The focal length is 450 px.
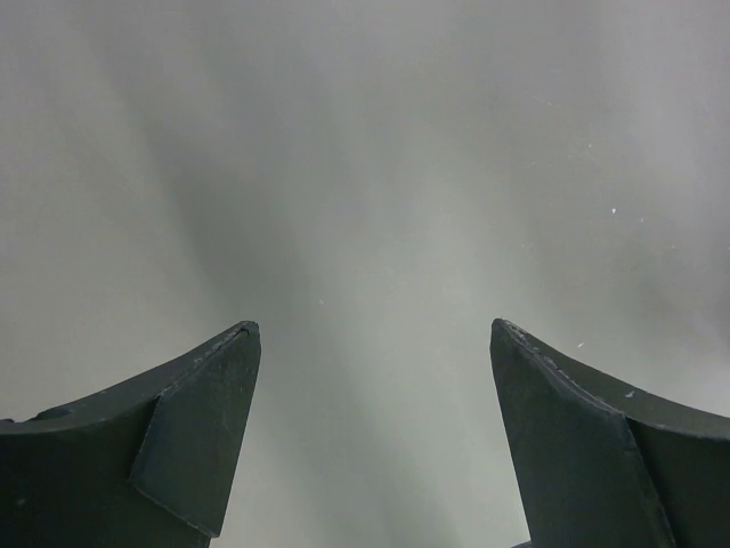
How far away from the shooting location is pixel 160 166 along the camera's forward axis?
0.261 meters

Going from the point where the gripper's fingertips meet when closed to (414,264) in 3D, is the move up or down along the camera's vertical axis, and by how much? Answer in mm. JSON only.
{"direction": "up", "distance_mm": 26}

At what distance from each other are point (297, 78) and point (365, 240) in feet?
0.336

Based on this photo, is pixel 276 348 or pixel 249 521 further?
pixel 249 521

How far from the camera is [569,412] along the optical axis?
0.287ft

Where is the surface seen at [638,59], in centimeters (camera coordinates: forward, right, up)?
(26.5, 16.1, 12.9)

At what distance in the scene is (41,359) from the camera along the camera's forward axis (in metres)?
0.284

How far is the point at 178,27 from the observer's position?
24.4 centimetres

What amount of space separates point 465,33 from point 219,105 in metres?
0.148

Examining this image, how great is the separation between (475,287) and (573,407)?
21.0 cm

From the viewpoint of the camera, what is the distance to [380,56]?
0.255 metres

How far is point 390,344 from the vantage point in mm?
298

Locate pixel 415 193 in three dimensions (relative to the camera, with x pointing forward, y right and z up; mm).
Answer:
(275, 28, 50)

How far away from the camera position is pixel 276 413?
0.304 m

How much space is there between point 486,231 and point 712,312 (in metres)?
0.176

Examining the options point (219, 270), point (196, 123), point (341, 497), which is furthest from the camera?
point (341, 497)

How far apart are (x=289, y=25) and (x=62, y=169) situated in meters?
0.156

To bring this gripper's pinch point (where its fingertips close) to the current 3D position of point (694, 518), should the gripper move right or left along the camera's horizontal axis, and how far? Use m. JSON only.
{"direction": "right", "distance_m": 0.041}

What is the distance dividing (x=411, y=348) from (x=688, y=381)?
0.207m

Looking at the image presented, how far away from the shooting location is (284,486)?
1.045 feet

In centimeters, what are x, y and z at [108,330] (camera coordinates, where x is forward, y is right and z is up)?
(28.2, -16.7, -3.6)

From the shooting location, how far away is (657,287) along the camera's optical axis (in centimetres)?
30.2

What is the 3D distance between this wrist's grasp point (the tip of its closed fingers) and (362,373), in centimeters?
15.9

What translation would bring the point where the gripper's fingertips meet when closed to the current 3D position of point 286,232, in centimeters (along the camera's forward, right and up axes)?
(12.6, -5.3, 4.5)

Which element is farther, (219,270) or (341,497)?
(341,497)

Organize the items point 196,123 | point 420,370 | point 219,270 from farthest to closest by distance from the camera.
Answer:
point 420,370, point 219,270, point 196,123
